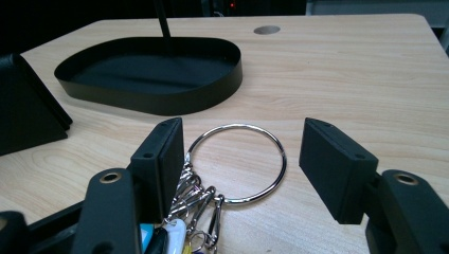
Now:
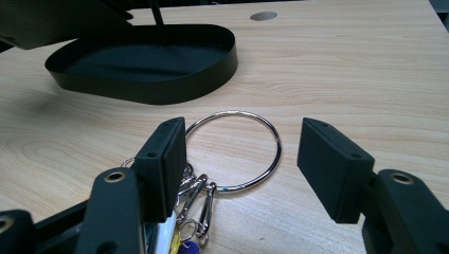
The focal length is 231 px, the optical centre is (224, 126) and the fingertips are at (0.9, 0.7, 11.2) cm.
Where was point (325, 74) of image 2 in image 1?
[327, 90]
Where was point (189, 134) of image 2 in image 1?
[197, 146]
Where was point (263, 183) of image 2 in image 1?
[269, 196]
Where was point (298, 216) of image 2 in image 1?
[303, 229]
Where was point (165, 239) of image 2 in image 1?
[176, 250]
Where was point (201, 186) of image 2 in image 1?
[210, 198]
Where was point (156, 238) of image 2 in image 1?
[166, 249]
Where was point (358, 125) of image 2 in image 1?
[360, 141]
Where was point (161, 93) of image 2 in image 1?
[168, 104]
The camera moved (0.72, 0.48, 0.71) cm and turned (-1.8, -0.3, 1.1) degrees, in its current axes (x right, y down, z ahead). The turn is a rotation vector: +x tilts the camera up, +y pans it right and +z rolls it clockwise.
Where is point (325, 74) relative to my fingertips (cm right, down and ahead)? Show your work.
Match in image 1: (327, 90)
Lens distortion: small
With the camera's turn undone = (327, 90) rotated by (1.8, 0.3, -1.1) degrees = (328, 80)
Shift in y = 80 - 74 = 6 px, too small to triangulate
Depth: about 25.2 cm
Right of the camera = (x - centre x) * depth / focal length = (325 - 224) * 25.2 / 231 = 11.0 cm
Down from the camera = (y - centre y) * depth / focal length = (74 - 126) * 25.2 / 231 = -5.7 cm
From the fingertips = (right, down, depth) - fingertips = (11.0, -5.7, 25.2) - (0.9, 0.7, 11.2) = (10.1, -6.4, 14.0) cm
Between the fingers? no
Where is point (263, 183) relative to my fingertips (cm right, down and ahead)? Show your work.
Match in image 1: (269, 196)
Lens distortion: small
With the camera's turn undone = (269, 196) rotated by (1.8, 0.3, -1.1) degrees = (271, 187)
Shift in x = 271 - 263 = 8 px, too small to triangulate
Depth: about 16.2 cm
Right of the camera = (x - centre x) * depth / focal length = (263 - 224) * 16.2 / 231 = 2.7 cm
Down from the camera = (y - centre y) * depth / focal length = (183 - 126) * 16.2 / 231 = 4.0 cm
From the fingertips = (right, down, depth) - fingertips = (2.7, 4.0, 16.2) - (0.9, 0.7, 11.2) = (1.8, 3.3, 5.0) cm
Between the fingers? no
